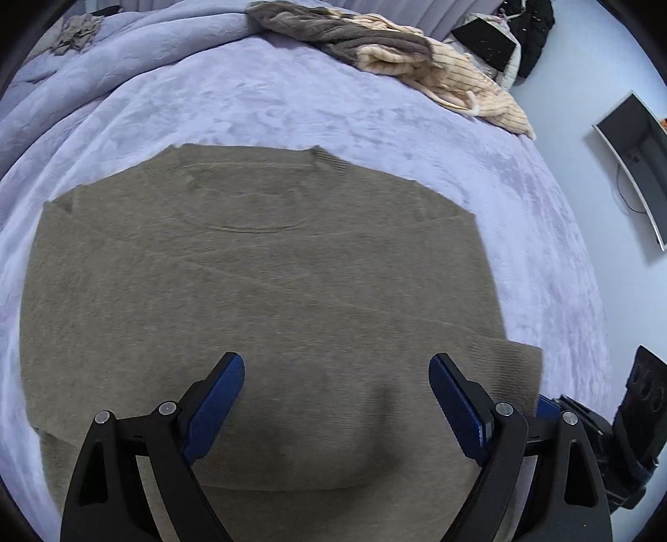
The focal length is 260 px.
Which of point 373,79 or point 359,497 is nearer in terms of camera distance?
point 359,497

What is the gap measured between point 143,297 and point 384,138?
29.1 centimetres

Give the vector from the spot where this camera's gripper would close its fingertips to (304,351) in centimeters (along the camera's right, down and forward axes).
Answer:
(-1.9, 0.8, 3.0)

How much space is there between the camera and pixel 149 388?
115 mm

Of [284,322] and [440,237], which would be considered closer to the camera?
[284,322]

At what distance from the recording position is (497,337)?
19.4 centimetres

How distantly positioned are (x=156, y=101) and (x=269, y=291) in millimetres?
265

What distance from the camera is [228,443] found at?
121mm

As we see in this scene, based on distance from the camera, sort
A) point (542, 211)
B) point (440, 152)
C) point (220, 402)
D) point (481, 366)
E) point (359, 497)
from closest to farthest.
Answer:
point (220, 402), point (359, 497), point (481, 366), point (440, 152), point (542, 211)

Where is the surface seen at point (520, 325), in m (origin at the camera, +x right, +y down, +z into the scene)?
(0.209, 0.046, 0.235)

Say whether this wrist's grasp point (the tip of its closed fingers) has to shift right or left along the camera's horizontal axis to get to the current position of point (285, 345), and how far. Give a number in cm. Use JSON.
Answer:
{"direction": "left", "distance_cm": 3.1}

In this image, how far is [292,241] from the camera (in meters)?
0.184

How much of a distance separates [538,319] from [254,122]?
405mm

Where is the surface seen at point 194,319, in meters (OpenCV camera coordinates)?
(-0.088, 0.022, 0.142)

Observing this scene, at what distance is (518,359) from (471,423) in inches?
6.00

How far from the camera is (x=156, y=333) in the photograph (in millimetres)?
129

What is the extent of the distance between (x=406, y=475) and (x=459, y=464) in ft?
0.165

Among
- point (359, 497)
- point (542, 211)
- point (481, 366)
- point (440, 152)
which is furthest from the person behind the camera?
point (542, 211)

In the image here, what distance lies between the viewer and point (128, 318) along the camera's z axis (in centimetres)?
12.4

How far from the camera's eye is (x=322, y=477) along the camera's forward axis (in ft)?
0.426

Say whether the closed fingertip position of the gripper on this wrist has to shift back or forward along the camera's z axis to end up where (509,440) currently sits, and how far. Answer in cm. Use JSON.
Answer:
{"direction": "back", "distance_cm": 7.9}

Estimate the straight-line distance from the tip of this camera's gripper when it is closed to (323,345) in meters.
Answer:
0.036

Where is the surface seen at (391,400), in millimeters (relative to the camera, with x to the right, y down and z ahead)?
(39, 80, 164)

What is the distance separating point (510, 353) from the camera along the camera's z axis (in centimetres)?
17.7

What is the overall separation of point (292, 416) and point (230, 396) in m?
0.065

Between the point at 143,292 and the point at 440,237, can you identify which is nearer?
the point at 143,292

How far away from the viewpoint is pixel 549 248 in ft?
1.100
